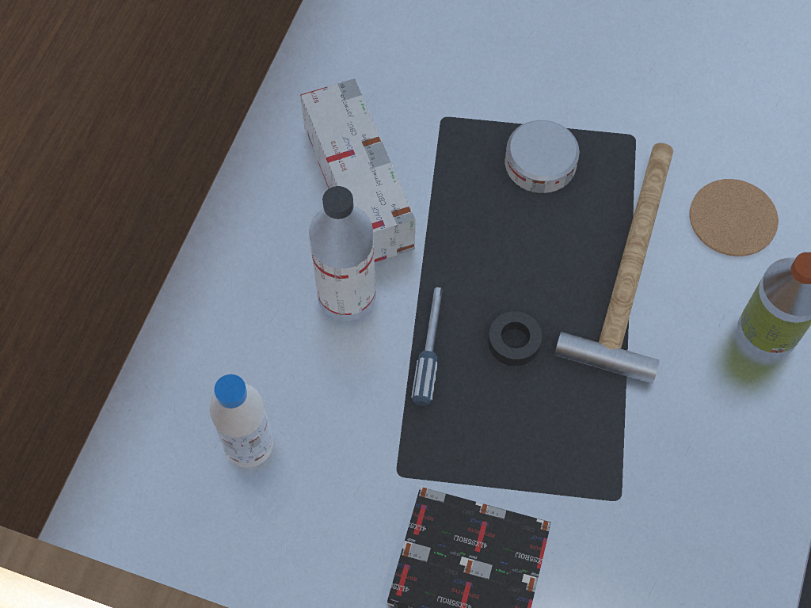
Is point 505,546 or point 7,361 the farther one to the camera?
point 7,361

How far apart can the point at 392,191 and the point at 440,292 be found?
125 millimetres

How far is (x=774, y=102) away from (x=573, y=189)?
0.284 meters

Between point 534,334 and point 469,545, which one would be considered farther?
point 534,334

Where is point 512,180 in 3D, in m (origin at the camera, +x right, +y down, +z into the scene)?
(0.127, -0.146, 1.436)

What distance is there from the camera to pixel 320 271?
127.3 cm

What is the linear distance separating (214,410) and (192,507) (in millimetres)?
139

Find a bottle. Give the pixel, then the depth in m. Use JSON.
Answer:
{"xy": [343, 256], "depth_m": 1.229}

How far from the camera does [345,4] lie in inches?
61.42

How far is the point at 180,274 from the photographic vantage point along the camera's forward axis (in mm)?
1386

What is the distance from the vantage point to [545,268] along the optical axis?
1390 mm

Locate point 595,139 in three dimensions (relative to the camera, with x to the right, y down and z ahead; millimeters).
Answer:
(229, -198, 1468)

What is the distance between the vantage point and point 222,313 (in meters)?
1.365

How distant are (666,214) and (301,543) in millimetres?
567

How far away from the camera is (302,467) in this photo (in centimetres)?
128.4

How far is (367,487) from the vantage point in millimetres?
1275

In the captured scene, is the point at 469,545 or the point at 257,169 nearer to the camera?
the point at 469,545

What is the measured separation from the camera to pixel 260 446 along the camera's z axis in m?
1.246
